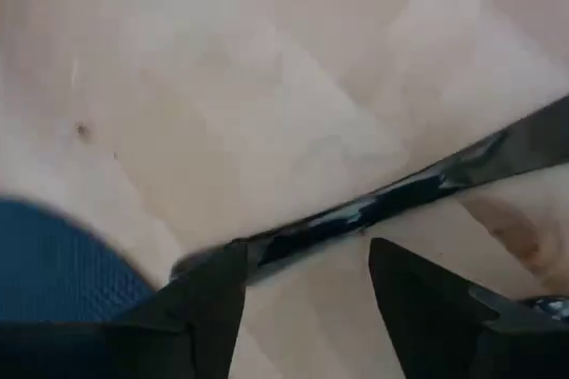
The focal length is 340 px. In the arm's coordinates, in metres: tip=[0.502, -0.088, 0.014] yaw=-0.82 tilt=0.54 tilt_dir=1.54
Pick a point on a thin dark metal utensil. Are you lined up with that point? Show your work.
Thin dark metal utensil: at (561, 136)
Spot straight below the gripper: (318, 244)
Offset right in the picture: about 0.070 m
Offset up in the picture: about 0.034 m
Picture right, in the arm's axes = (cos(yaw), sin(yaw)) = (cos(-0.82), sin(-0.82)) = (0.682, -0.731)
Picture up, in the arm's axes = (-sin(yaw), cos(yaw)) = (0.731, 0.682)
Move = offset right * picture right + offset up * picture up = 0.070 * (0.682, -0.731) + 0.034 * (0.731, 0.682) = (0.073, -0.028) m
New position = tip + move = (0.502, -0.088) + (0.073, -0.028) = (0.575, -0.116) m
Length of the move = sqrt(0.073^2 + (-0.028)^2) = 0.078 m
Lined up (within 0.02 m)? 0.078 >= 0.02, so no
